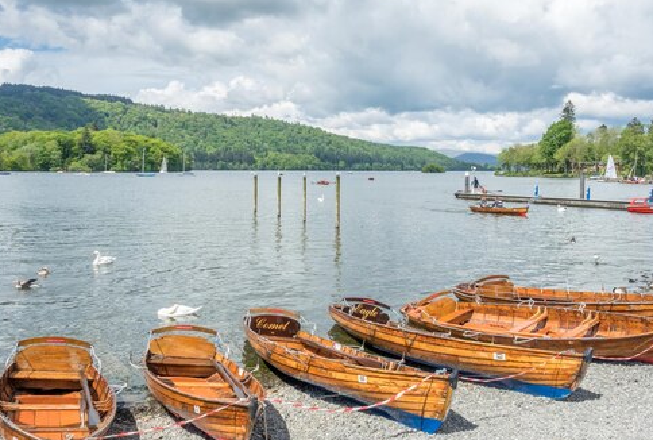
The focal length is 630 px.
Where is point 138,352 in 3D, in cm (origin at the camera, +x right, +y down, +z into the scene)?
(-611, 433, 2077)

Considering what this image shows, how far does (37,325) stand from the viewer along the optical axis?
24313 millimetres

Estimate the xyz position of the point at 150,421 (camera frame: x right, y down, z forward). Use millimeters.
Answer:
(-4050, 4649, 14691)

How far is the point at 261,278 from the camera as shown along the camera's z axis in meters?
34.2

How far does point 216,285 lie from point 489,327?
16212 mm

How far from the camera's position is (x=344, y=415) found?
14.8m

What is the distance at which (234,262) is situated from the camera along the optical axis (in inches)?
1558

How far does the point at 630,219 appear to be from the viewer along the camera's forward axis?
70487 mm

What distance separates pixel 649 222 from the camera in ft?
220

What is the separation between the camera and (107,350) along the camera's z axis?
69.3ft

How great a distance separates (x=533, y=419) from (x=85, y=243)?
4043 centimetres

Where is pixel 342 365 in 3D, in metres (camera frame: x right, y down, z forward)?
(0.37, 3.42, 14.90)

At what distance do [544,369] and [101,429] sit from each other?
10.1 metres

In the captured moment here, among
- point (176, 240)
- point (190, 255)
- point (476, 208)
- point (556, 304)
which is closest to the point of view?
point (556, 304)

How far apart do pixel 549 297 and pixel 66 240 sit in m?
37.9

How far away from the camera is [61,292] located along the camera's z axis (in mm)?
30376

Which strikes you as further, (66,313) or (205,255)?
(205,255)

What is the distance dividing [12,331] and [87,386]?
35.8 feet

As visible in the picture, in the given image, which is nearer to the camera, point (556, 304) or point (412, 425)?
point (412, 425)

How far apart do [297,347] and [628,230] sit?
52129 mm

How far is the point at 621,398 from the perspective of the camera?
1536 cm

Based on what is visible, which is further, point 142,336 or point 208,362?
point 142,336

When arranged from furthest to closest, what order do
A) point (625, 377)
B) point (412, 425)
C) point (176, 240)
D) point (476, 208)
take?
point (476, 208) > point (176, 240) > point (625, 377) > point (412, 425)
